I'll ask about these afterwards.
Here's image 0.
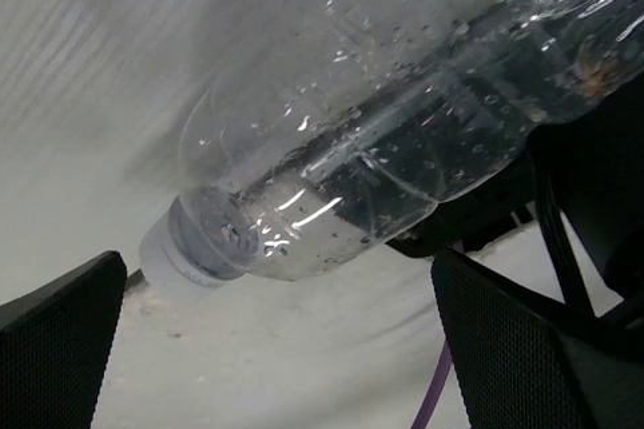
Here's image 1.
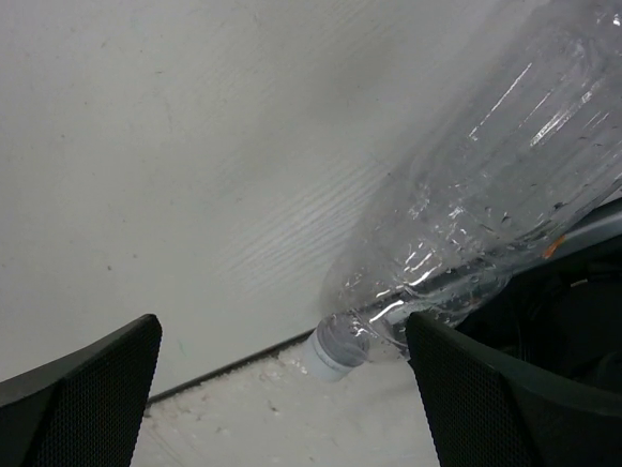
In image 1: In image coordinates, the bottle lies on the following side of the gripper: right.
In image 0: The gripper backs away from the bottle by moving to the left.
